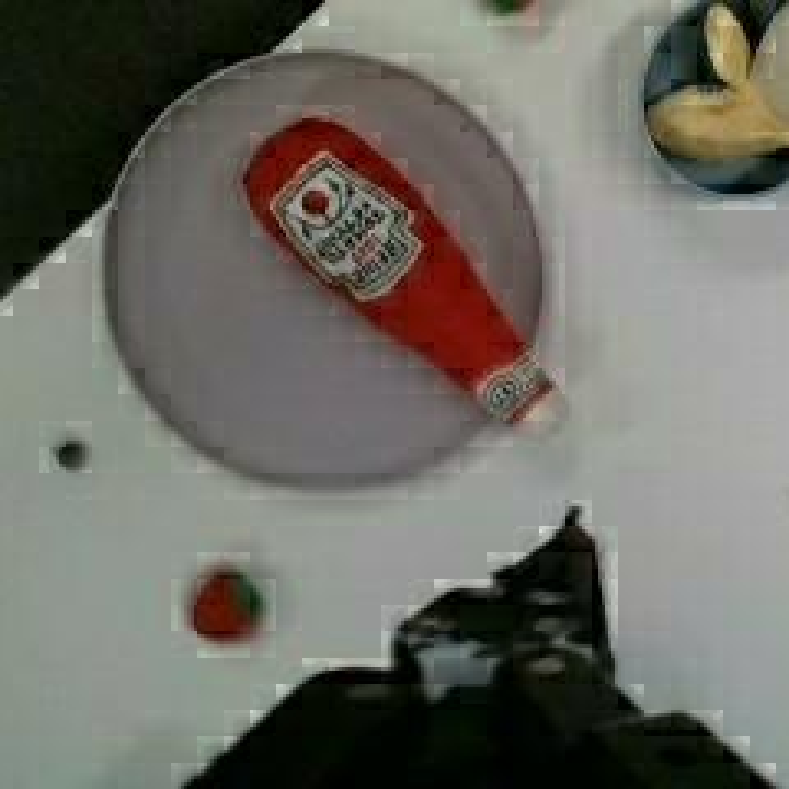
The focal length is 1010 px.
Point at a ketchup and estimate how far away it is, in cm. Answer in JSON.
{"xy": [396, 274], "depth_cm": 53.7}
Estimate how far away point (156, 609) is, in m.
0.580
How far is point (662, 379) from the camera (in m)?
0.593
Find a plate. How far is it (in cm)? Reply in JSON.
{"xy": [208, 353], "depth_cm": 57.3}
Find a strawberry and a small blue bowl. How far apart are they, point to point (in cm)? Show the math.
Strawberry: pixel (225, 603), depth ≈ 57.9 cm
Small blue bowl: pixel (754, 175), depth ≈ 58.2 cm
Offset in the image plane ≈ 38.9 cm
Depth offset = 58.2 - 57.9 = 0.3 cm
Distance = √(offset in the image plane² + depth offset²) = √(38.9² + 0.3²) = 38.9 cm
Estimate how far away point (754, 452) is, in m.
0.594
